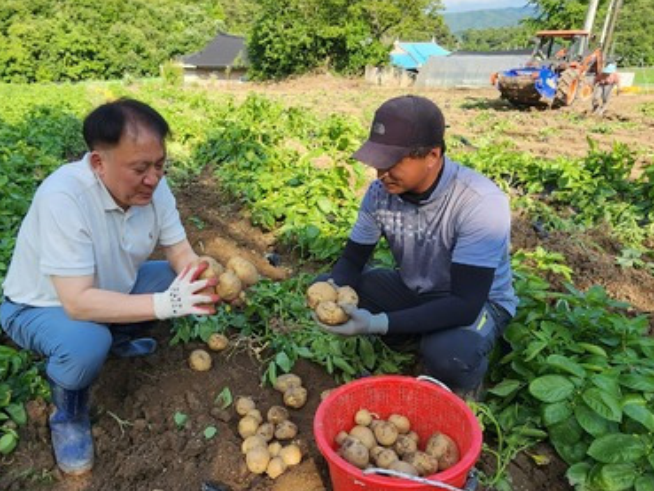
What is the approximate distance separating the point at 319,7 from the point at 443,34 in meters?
25.3

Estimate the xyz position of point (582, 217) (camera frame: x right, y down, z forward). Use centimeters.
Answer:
(229, -25, 517)

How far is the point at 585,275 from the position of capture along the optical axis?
13.6 ft

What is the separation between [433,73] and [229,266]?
30.5 metres

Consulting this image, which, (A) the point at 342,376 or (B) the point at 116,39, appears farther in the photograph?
(B) the point at 116,39

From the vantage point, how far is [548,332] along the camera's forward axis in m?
2.42

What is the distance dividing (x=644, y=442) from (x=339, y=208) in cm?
296

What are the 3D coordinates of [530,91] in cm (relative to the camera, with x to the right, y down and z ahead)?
(506, -388, 1438)

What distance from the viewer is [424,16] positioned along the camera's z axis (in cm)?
3258

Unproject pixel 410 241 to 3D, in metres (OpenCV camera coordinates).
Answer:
(0.37, -0.01, 2.47)

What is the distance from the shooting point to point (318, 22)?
3019 cm

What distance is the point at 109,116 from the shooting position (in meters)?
1.89

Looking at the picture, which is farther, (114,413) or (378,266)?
(378,266)

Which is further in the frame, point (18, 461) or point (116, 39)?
point (116, 39)

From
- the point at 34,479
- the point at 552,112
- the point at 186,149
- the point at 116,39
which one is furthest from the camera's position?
the point at 116,39

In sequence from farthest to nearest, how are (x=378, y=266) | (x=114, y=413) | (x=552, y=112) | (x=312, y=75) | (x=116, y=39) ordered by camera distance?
(x=116, y=39) > (x=312, y=75) > (x=552, y=112) > (x=378, y=266) > (x=114, y=413)

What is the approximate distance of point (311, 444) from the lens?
2200 millimetres

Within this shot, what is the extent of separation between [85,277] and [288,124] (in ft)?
19.1

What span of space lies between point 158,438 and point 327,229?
2130mm

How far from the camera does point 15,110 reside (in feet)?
34.1

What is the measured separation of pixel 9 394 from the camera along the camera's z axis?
206 centimetres

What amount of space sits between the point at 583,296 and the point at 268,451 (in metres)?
1.82

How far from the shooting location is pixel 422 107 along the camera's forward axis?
2.08m
